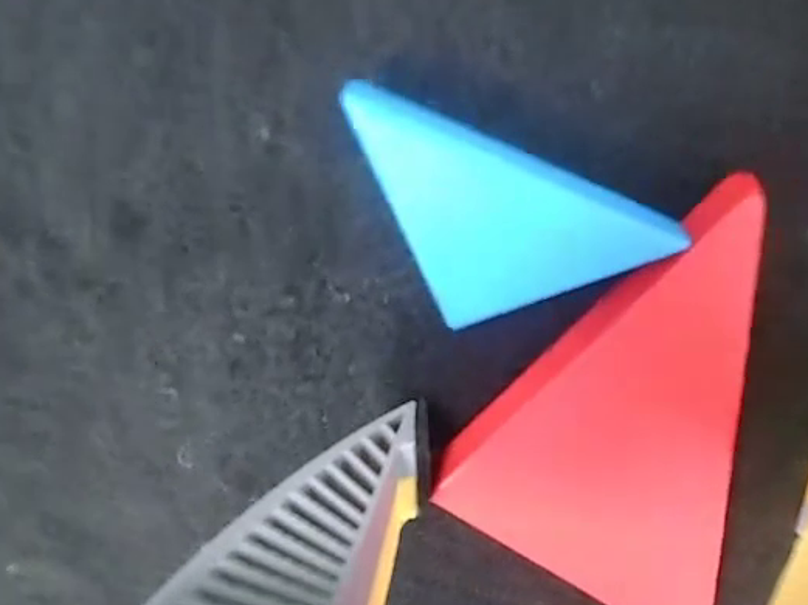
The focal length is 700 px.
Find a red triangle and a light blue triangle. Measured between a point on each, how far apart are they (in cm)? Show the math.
Red triangle: at (633, 469), depth ≈ 10.8 cm
Light blue triangle: at (493, 211), depth ≈ 8.6 cm
Offset in the image plane ≈ 4.2 cm
Depth offset = 10.8 - 8.6 = 2.2 cm
Straight-line distance = √(offset in the image plane² + depth offset²) = √(4.2² + 2.2²) = 4.7 cm
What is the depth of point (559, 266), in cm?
8.9
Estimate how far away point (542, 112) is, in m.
0.088
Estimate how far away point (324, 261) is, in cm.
9.7
